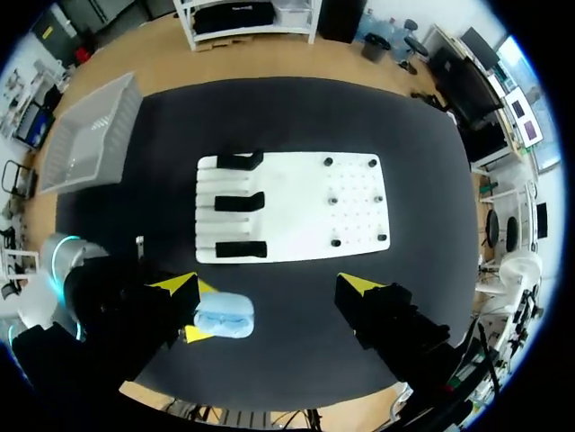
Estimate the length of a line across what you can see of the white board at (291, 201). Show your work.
True size ~ 15.7 cm
Edges: (290, 153), (293, 260)
Apparent size = sqrt((293 - 290)**2 + (260 - 153)**2) = 107 px
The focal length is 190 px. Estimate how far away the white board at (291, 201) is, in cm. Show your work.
Distance from the camera = focal length * true size / apparent size = 190 * 15.7 / 107 = 27.9 cm
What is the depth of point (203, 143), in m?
0.285
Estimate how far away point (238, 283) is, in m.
0.254
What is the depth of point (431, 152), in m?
0.299
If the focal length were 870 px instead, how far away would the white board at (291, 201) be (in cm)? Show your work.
Distance from the camera = focal length * true size / apparent size = 870 * 15.7 / 107 = 127.7 cm
